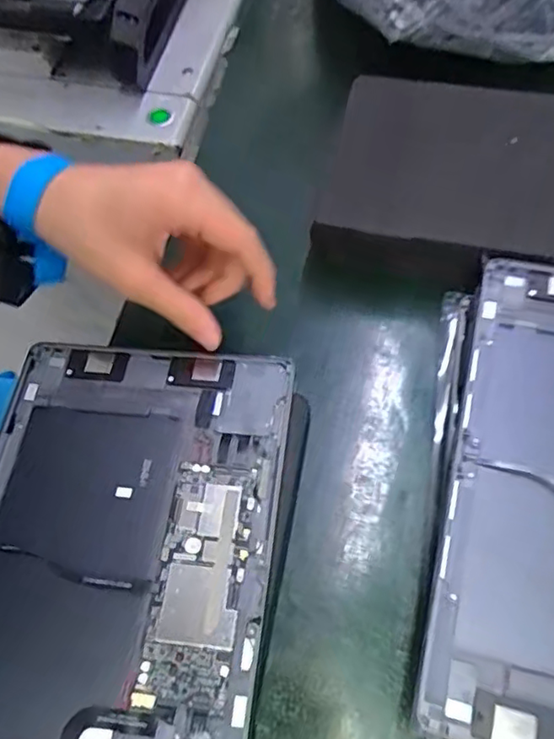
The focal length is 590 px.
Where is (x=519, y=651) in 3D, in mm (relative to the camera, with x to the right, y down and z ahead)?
(107, 125, 250)

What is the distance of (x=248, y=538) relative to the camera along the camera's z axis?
0.31 meters

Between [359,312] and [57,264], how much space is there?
0.20 meters

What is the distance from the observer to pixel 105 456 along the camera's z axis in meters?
0.34

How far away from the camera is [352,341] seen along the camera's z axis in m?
0.40

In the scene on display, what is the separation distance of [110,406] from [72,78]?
388mm

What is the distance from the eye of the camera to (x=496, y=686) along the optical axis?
0.798 ft

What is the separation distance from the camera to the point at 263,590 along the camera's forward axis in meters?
0.29

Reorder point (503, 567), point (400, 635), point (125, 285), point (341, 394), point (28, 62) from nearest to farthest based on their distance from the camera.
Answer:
point (503, 567)
point (400, 635)
point (125, 285)
point (341, 394)
point (28, 62)

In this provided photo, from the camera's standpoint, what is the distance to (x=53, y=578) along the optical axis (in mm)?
311

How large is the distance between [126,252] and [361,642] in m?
0.24

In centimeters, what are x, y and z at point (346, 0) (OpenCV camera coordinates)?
(5.6, -29.0, 50.0)

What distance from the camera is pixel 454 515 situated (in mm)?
283

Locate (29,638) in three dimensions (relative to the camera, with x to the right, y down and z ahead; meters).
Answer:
(-0.127, 0.138, 0.296)

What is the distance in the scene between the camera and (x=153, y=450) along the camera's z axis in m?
0.34

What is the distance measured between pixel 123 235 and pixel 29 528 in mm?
167

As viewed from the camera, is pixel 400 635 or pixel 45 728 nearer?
pixel 45 728

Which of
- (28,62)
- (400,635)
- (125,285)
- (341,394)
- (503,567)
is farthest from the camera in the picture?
(28,62)

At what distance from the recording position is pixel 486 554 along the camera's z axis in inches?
10.79

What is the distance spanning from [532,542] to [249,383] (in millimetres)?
177

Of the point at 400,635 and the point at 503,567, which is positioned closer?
the point at 503,567

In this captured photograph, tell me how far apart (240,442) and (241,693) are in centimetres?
13.0

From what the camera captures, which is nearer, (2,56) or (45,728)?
(45,728)
